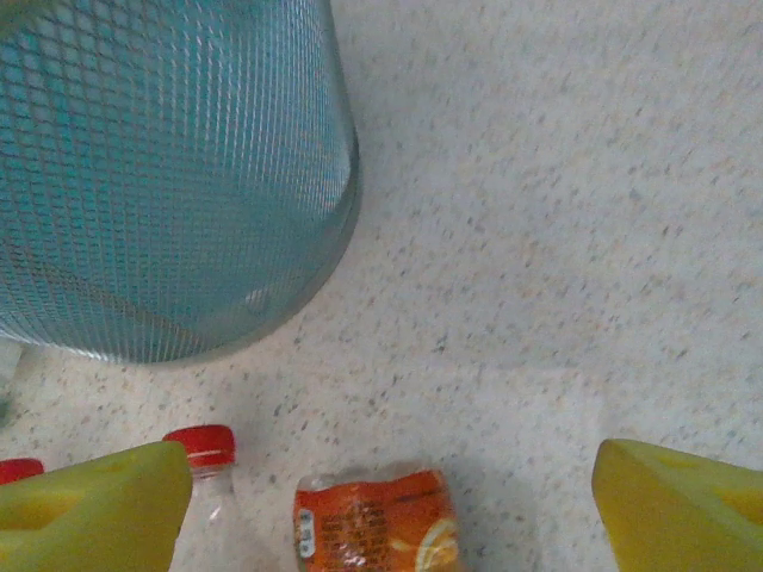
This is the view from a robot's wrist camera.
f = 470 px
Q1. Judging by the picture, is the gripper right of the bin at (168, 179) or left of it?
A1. right

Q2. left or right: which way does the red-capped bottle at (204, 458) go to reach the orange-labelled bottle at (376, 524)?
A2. right

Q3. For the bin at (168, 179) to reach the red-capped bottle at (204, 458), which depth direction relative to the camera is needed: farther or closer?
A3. farther

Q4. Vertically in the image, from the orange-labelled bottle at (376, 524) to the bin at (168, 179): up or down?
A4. up

